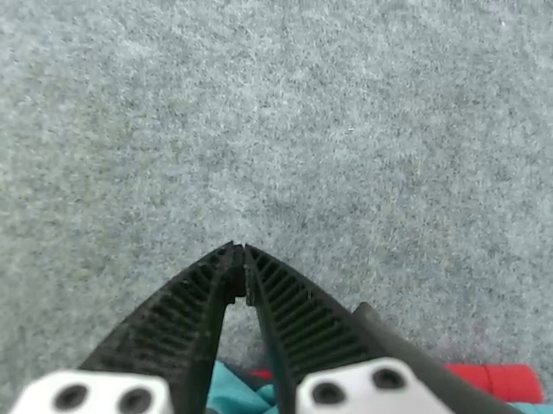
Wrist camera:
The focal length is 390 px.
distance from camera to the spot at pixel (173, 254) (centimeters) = 15.5
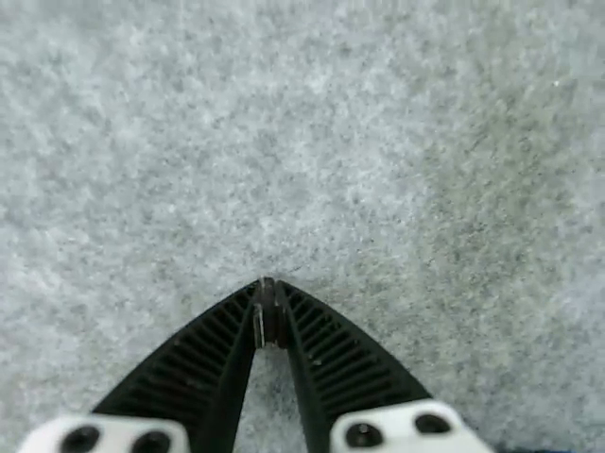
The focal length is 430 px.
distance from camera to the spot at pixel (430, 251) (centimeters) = 15.3
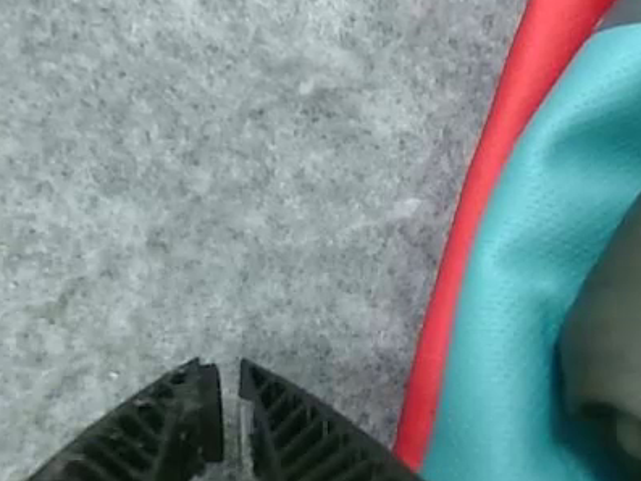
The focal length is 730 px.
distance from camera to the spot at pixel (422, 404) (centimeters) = 12.4
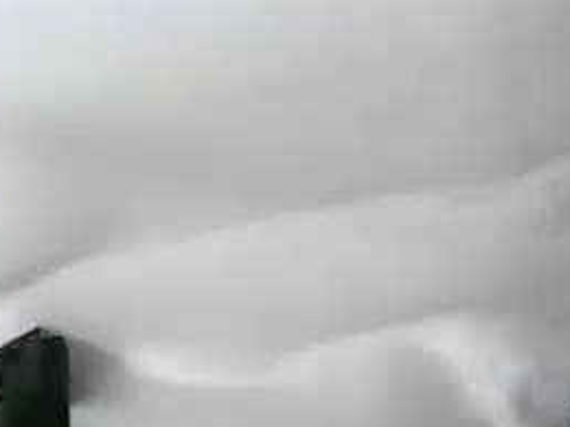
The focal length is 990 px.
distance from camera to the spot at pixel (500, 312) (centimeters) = 12.8
